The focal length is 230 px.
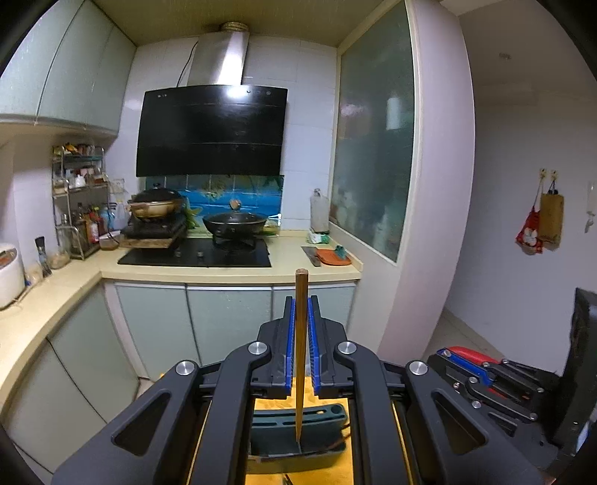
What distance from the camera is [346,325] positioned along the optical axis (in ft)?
3.600

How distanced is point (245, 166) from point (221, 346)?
93.1 centimetres

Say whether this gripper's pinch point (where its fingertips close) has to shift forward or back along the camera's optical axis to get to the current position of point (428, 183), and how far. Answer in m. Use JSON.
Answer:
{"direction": "forward", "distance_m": 0.511}

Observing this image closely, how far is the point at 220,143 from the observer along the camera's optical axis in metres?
1.093

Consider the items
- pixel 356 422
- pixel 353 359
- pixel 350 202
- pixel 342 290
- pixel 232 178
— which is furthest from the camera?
pixel 232 178

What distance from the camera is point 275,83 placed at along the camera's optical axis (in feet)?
3.786

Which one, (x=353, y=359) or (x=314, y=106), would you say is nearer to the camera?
(x=353, y=359)

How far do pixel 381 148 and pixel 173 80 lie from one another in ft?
4.216

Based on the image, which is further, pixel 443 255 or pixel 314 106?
pixel 314 106

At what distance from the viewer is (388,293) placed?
0.794 meters

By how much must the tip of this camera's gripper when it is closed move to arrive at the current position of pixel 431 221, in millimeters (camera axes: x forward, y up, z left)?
(558, 124, -456)

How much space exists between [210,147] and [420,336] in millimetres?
1397

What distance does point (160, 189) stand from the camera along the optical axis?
0.964 meters

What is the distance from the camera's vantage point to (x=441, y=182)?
0.651 meters

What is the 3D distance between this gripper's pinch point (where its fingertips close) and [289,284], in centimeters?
82.8

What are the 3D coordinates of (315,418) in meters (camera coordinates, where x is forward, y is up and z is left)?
(0.282, -0.262, -0.027)

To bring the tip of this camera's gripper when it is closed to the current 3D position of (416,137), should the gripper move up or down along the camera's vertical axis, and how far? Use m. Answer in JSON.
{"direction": "up", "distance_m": 0.388}

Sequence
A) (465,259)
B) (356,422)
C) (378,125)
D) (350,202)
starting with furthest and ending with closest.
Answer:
1. (465,259)
2. (350,202)
3. (378,125)
4. (356,422)

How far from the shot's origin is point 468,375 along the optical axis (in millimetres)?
115

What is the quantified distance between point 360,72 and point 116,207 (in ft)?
5.224

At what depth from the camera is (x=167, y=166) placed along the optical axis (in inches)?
41.69

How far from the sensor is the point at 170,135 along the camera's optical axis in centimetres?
100.5

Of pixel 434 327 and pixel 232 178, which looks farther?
pixel 232 178

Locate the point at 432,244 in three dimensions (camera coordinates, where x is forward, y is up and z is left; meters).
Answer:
(0.718, 0.013, -0.476)

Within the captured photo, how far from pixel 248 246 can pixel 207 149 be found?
0.576 metres

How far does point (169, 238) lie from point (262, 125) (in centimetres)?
75.1

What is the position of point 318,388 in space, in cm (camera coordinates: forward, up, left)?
(6.4, -4.5, -0.7)
